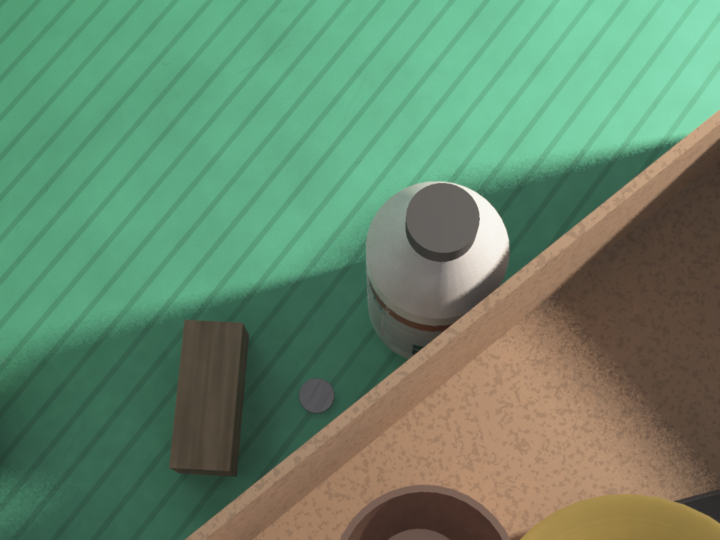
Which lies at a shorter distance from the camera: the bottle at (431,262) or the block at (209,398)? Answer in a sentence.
Between the bottle at (431,262) and the block at (209,398), the lens is nearest to the bottle.
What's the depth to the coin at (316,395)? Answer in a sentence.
Relative to the camera, the coin at (316,395) sits at a depth of 56.4 centimetres.
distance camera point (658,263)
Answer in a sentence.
Point (658,263) appears at a camera distance of 57.9 centimetres.
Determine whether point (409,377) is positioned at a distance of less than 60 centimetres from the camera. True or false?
true
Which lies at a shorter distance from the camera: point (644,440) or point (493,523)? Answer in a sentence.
Looking at point (644,440) and point (493,523), the camera sits closer to point (493,523).
